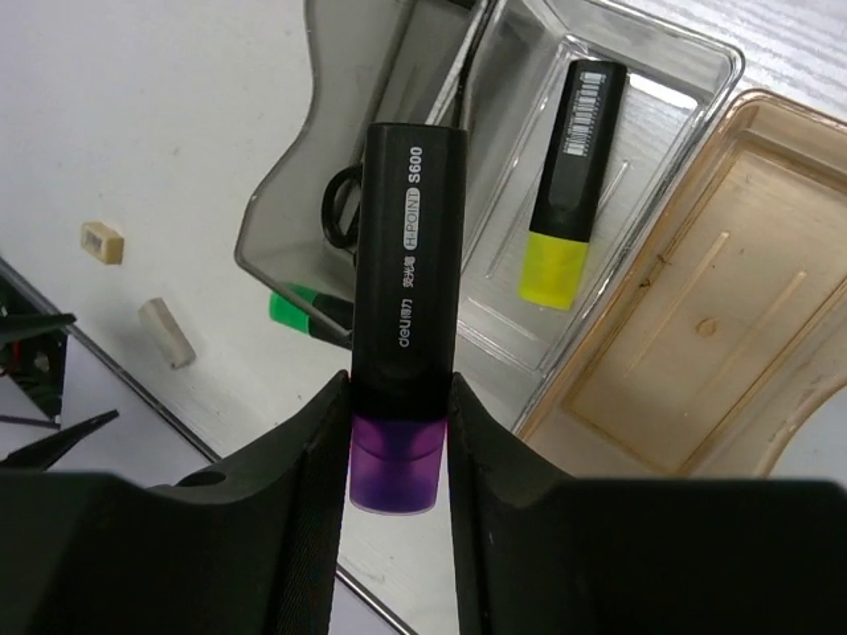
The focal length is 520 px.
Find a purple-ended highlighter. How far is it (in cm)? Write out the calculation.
Location: (413, 179)
Opposite edges: (391, 512), (418, 125)
Span in pixels = √((418 − 391)² + (512 − 125)²) = 388 px
Actual span ≈ 10.0 cm
Distance = focal length × actual span / span in pixels = 520 × 10.0 / 388 = 13.4 cm
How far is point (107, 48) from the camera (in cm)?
35.9
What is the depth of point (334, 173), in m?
0.290
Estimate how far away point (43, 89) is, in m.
0.404
